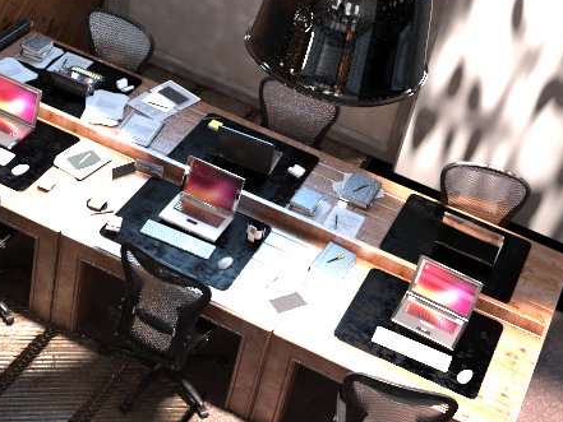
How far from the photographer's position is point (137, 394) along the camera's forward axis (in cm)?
664

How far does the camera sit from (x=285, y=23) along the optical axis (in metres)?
2.54

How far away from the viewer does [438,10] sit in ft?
26.8

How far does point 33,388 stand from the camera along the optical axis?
21.8 feet

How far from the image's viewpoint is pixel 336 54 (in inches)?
98.7

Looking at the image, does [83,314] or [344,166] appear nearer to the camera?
[83,314]

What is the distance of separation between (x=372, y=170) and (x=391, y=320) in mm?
2594

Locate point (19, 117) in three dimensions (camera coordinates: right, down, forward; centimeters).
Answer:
(-169, -60, 726)

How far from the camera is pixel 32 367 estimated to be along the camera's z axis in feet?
22.1

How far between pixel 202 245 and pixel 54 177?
101 centimetres

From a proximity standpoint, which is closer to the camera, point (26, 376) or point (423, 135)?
point (26, 376)

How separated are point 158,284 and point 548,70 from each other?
129 inches

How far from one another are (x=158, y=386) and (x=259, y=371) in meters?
0.69

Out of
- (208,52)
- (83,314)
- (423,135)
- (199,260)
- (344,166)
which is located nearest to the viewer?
(199,260)

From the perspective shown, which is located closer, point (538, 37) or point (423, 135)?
point (538, 37)

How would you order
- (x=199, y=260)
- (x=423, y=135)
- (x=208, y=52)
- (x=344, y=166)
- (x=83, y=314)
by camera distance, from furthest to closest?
(x=208, y=52)
(x=423, y=135)
(x=344, y=166)
(x=83, y=314)
(x=199, y=260)

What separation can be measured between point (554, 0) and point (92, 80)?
3158 millimetres

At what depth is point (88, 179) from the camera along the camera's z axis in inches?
276

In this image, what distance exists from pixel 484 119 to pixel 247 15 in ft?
6.87

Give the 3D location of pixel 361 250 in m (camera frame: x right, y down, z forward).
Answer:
(0.49, 0.23, 6.89)

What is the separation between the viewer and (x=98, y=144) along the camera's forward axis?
23.9 ft

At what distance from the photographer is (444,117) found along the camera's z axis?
8.31 meters

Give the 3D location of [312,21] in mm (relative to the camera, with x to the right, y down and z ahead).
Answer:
(68, -423, 2494)
